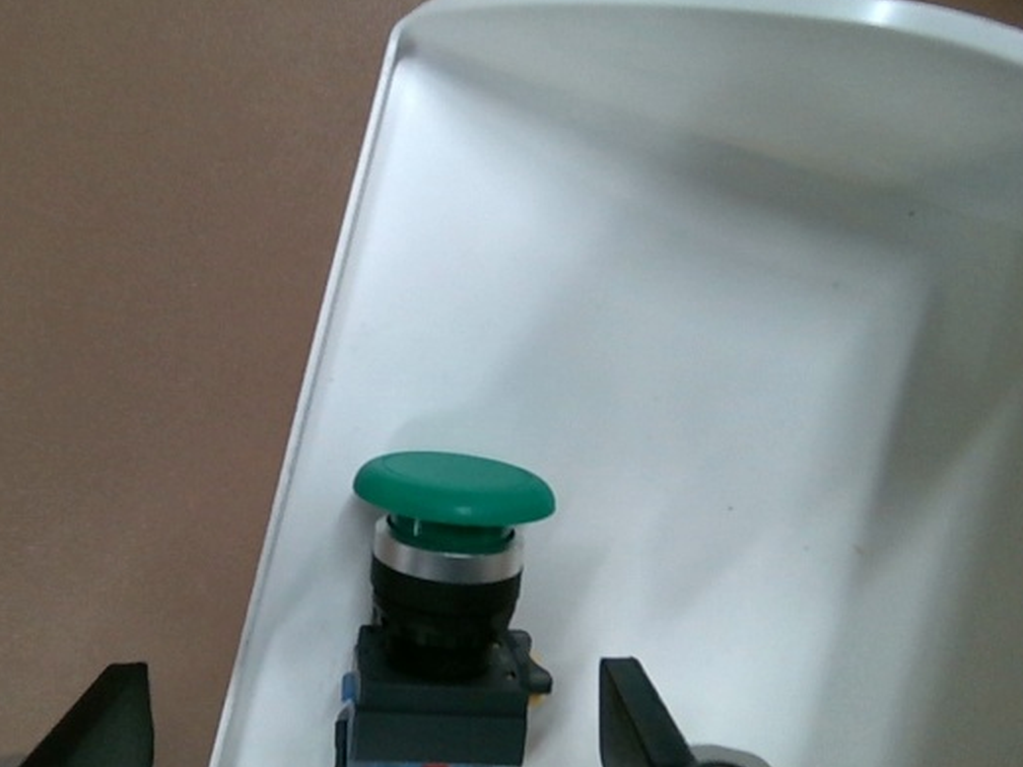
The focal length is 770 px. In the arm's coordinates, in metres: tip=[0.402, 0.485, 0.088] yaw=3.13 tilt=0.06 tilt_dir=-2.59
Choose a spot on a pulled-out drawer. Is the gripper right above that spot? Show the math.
Pulled-out drawer: pixel (738, 277)
Spot straight below the gripper: (375, 677)
Error right in the image: about 0.092 m
Error up in the image: about 0.087 m
Image right, in the arm's axes = (cos(yaw), sin(yaw)) = (cos(3.13), sin(3.13)) = (-1.000, 0.012)
Image up, in the arm's axes = (-sin(yaw), cos(yaw)) = (-0.012, -1.000)
Move = error right * image right + error up * image up = 0.092 * (-1.000, 0.012) + 0.087 * (-0.012, -1.000) = (-0.093, -0.086) m
Target = tip + move = (0.402, 0.485) + (-0.093, -0.086) = (0.309, 0.399) m
Length of the move = sqrt((-0.093)^2 + (-0.086)^2) = 0.127 m
Lined up (within 0.02 m)? 0.127 >= 0.02, so no
